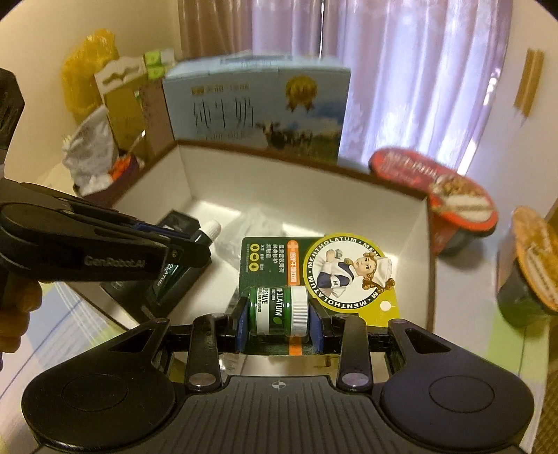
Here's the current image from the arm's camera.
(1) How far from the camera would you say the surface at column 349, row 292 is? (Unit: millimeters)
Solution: roughly 145 mm
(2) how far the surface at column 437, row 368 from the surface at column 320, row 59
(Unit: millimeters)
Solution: roughly 424 mm
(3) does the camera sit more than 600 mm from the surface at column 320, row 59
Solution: no
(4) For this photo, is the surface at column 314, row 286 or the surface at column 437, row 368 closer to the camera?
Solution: the surface at column 437, row 368
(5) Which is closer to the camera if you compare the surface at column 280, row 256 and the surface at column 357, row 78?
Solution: the surface at column 280, row 256
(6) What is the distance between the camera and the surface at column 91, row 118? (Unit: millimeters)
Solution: roughly 736 mm
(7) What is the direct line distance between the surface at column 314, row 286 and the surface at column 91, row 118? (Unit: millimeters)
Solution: roughly 1073 mm
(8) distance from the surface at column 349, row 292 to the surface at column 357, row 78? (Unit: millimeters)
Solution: roughly 1209 mm
